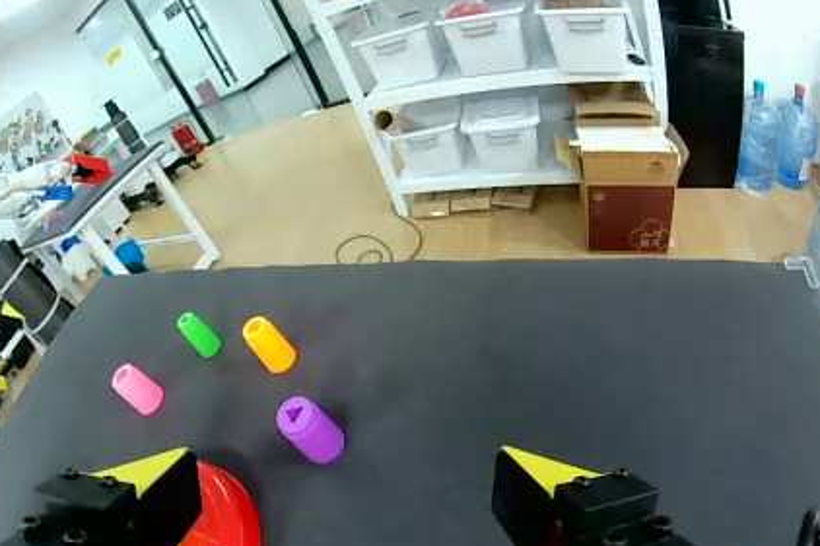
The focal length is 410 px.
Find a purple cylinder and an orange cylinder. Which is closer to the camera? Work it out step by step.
Purple cylinder: pixel (302, 422), depth: about 29.2 cm
Orange cylinder: pixel (263, 339), depth: about 38.2 cm
Depths: 29.2 < 38.2
Closer to the camera: purple cylinder
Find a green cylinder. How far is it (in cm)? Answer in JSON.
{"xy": [195, 329], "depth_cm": 43.5}
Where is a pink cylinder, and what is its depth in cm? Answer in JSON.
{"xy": [138, 391], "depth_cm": 41.4}
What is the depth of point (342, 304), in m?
0.43
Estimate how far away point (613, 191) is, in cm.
109.3
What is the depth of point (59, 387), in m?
0.56
